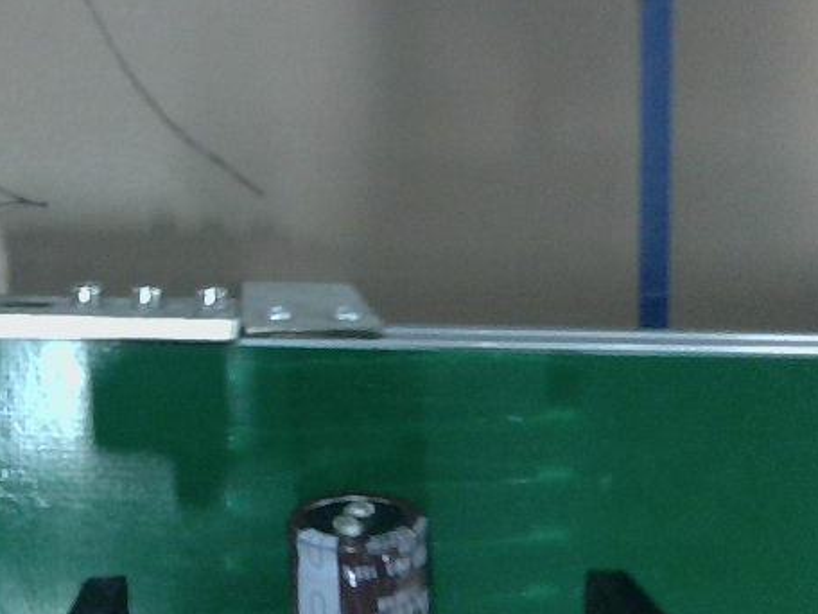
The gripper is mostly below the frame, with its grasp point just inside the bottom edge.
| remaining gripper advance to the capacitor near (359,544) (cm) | 2.1 |
